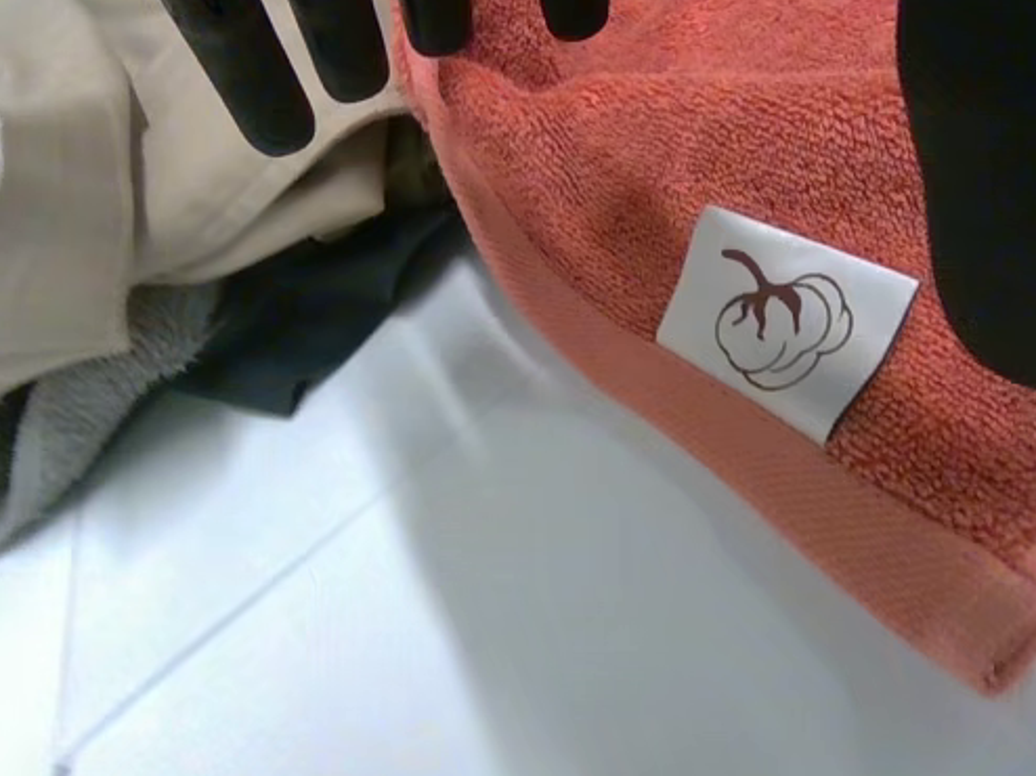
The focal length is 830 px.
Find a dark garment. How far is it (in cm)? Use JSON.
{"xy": [296, 313], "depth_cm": 25.4}
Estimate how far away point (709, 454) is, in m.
0.17
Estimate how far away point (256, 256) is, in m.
0.23
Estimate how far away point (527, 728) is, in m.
0.15
